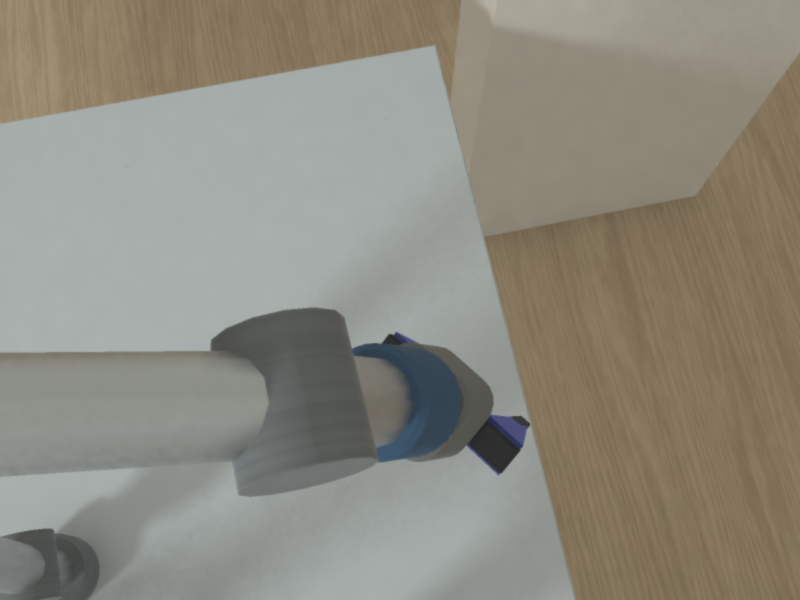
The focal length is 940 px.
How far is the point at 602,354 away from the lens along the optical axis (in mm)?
1732

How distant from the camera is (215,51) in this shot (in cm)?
192.7

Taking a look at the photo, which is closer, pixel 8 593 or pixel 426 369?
pixel 426 369

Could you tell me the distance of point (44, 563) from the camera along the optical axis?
0.775 meters

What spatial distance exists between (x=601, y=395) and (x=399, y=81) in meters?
0.868

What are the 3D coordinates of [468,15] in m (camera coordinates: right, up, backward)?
(0.092, 0.381, -1.257)

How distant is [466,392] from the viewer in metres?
0.451

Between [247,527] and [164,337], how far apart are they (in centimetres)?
20.9

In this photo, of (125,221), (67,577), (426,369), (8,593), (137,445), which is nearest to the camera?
(137,445)

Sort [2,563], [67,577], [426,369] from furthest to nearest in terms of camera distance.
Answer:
1. [67,577]
2. [2,563]
3. [426,369]

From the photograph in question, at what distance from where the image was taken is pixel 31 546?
771mm

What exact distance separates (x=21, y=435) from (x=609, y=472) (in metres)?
1.484

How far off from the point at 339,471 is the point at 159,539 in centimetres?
60.1

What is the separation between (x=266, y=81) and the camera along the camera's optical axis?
104.0cm

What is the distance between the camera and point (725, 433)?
1687mm

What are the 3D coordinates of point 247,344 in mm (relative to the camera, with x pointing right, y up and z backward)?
(-54, -16, -335)

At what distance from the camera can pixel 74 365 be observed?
0.997ft

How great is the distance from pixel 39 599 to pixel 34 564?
0.117 ft

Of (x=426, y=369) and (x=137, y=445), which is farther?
(x=426, y=369)

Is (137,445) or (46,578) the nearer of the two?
(137,445)

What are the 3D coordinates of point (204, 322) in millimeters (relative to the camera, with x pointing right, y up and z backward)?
(-199, -23, -954)

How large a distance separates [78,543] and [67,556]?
1.5cm

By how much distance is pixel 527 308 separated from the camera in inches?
69.23
